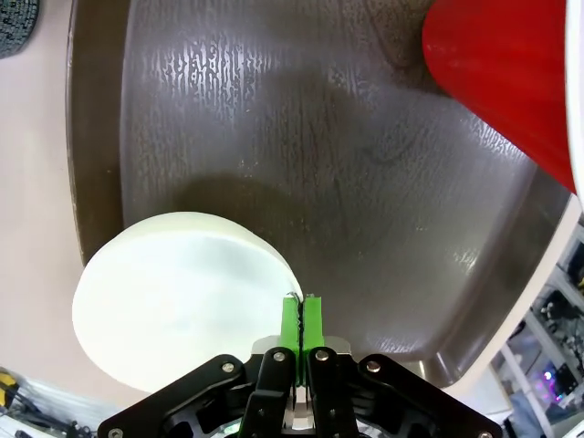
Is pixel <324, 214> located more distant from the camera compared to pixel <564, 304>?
no
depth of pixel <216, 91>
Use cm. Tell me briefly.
I'd say 14.5 cm.
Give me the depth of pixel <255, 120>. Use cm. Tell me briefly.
I'd say 15.4 cm.
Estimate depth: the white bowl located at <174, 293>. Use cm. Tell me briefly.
Close to 15.0 cm.
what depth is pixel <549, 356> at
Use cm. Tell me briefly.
Estimated at 137.5 cm.
